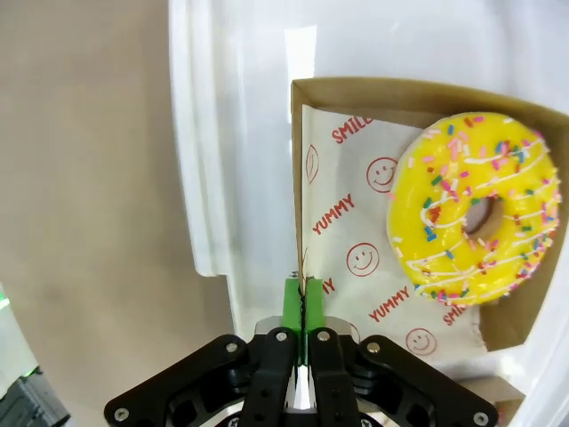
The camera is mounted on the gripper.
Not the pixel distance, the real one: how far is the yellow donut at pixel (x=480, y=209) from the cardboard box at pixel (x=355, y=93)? roughly 8.0 centimetres
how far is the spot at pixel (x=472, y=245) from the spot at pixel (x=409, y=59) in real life 9.1 centimetres
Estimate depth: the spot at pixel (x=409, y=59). 13.1 centimetres.
